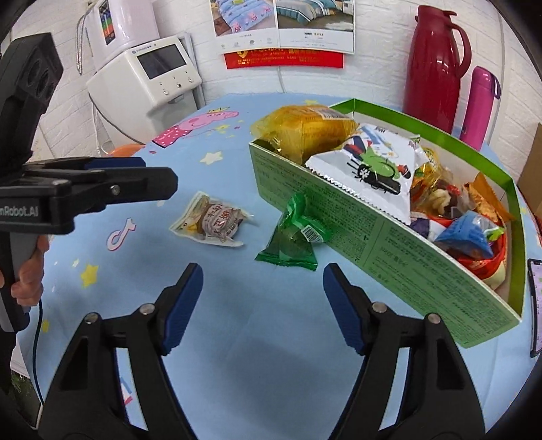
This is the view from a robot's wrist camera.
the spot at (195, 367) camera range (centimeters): 12
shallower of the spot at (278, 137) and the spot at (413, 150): spot at (413, 150)
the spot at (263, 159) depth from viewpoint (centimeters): 19
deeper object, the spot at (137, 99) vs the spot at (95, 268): spot at (137, 99)
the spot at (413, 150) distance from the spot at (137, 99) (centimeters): 67
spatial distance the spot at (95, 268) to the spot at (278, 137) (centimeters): 27
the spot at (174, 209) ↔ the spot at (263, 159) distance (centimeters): 14
